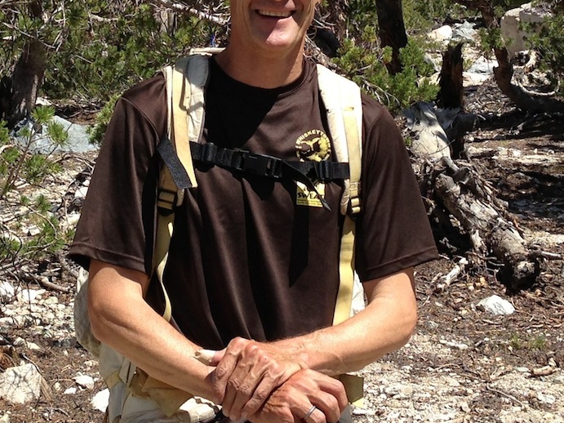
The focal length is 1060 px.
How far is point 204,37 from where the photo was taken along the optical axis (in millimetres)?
6973

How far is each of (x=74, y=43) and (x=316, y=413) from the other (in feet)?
16.3

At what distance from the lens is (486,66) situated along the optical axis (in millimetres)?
19603

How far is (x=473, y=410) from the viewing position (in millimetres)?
5107

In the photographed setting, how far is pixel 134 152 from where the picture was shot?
81.5 inches

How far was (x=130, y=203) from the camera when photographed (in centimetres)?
205

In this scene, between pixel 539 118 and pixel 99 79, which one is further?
pixel 539 118

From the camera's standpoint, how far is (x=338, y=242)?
7.20ft

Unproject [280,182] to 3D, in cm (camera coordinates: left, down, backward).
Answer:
(0, -6, -213)

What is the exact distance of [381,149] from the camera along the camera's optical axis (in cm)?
220

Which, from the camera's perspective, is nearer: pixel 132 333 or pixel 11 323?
pixel 132 333

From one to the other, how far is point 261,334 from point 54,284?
14.9ft

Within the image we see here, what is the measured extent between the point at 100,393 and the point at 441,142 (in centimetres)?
345

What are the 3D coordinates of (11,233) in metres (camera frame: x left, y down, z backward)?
(1.41, 0.12, -5.55)

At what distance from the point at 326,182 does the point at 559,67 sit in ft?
38.3

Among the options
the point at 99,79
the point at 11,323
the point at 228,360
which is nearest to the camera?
the point at 228,360

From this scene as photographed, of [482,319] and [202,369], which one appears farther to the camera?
[482,319]

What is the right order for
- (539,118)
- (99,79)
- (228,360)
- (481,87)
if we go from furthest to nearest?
(481,87)
(539,118)
(99,79)
(228,360)

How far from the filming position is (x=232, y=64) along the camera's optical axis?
86.7 inches

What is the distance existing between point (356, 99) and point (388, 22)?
6119 millimetres

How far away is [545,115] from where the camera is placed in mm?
14517

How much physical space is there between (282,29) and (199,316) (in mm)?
598

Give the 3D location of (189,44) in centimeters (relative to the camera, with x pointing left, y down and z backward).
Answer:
(58, -105, -674)
